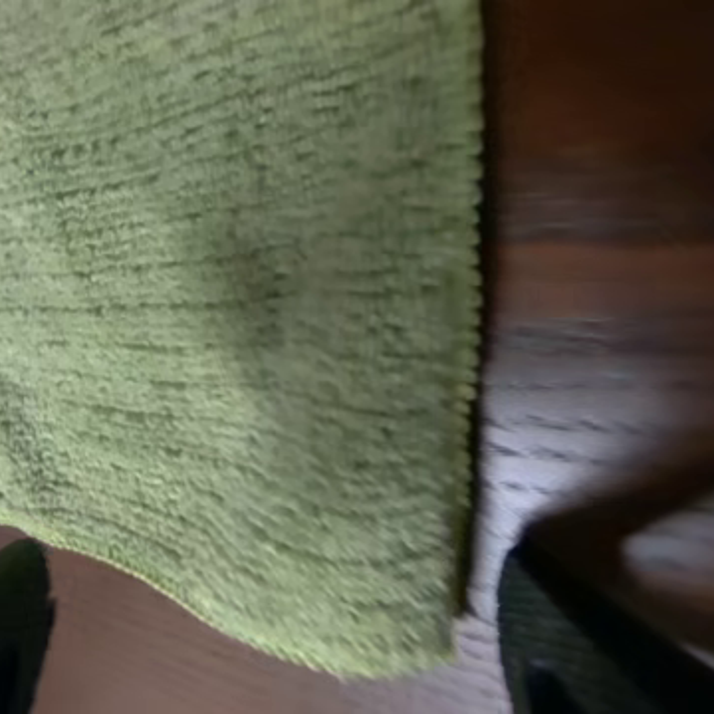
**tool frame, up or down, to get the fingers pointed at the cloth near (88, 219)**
Go up.

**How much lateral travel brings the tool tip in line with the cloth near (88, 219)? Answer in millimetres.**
Approximately 34 millimetres left.

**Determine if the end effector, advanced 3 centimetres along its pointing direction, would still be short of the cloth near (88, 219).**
Yes

